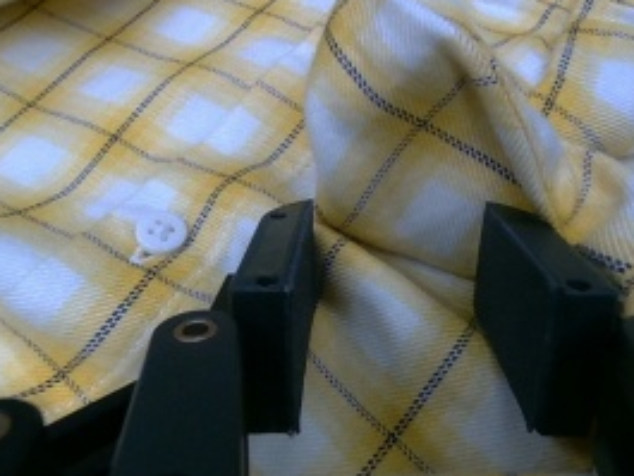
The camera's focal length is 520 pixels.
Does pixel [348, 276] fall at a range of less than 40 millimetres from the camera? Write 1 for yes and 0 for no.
0
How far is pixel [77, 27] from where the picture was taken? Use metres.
0.153 metres
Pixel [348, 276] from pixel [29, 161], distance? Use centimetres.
8.8 centimetres
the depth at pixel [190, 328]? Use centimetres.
7.0 centimetres
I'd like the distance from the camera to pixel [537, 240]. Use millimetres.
77 millimetres
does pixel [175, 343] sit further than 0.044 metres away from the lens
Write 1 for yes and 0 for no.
1
